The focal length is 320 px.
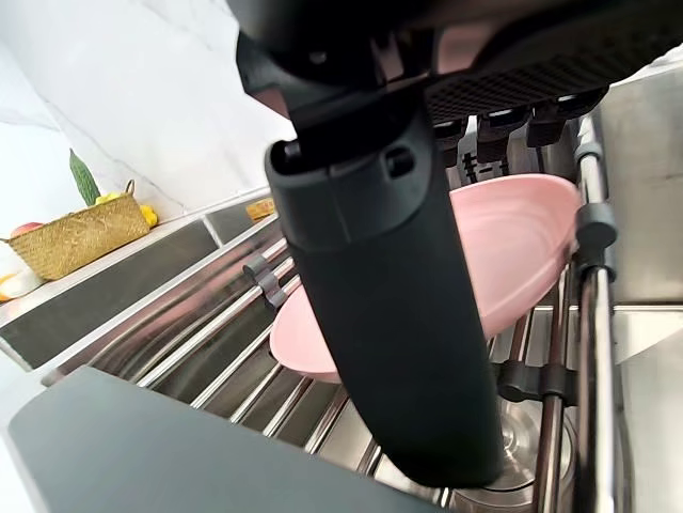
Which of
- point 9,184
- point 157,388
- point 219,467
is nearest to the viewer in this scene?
point 219,467

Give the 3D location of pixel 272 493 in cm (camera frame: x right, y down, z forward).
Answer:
(-1.4, 4.4, 6.2)

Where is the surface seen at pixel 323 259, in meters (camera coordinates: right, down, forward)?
(-0.004, 0.000, 0.048)

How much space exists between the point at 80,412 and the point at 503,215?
0.809ft

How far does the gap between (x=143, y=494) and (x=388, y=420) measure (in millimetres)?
57

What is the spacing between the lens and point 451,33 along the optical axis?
4.3 centimetres

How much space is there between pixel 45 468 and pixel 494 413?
0.118 meters

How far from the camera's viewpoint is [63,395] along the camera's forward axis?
0.123 metres

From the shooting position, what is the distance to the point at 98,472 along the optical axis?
79 mm

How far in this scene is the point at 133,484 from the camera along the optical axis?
2.84 inches

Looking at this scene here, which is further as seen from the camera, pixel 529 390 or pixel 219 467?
pixel 529 390

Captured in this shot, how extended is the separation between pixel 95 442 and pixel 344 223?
0.332 feet

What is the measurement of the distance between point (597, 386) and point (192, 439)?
0.101 metres

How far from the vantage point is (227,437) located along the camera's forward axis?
0.078 meters

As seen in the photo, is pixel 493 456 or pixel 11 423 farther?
pixel 11 423

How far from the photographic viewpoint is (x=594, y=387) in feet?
0.258

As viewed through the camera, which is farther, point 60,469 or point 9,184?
point 9,184

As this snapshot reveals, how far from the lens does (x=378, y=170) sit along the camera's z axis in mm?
44

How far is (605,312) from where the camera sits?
3.92 inches

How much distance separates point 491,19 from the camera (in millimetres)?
43

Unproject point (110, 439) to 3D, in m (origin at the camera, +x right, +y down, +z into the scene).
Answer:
(-0.066, 0.050, 0.089)

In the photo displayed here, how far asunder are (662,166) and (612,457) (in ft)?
0.971

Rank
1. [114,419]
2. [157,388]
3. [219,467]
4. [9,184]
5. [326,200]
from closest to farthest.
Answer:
[326,200], [219,467], [114,419], [157,388], [9,184]
